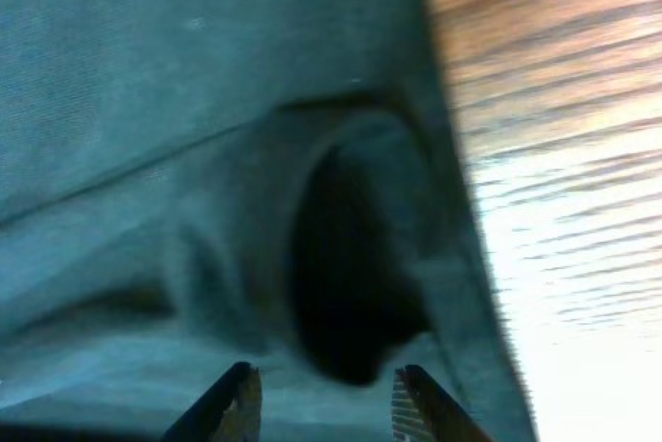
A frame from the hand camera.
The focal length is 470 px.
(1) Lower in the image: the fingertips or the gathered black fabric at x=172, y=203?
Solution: In the image, the fingertips appear lower than the gathered black fabric at x=172, y=203.
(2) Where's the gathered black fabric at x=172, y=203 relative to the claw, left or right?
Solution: The gathered black fabric at x=172, y=203 is positioned to the gripper's left.
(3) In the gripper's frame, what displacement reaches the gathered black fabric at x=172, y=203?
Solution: In the gripper frame, the offset from the fingertips to the gathered black fabric at x=172, y=203 is 0.040 m to the left, 0.024 m up and 0.040 m forward.
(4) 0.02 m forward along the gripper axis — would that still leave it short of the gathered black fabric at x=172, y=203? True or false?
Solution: True.
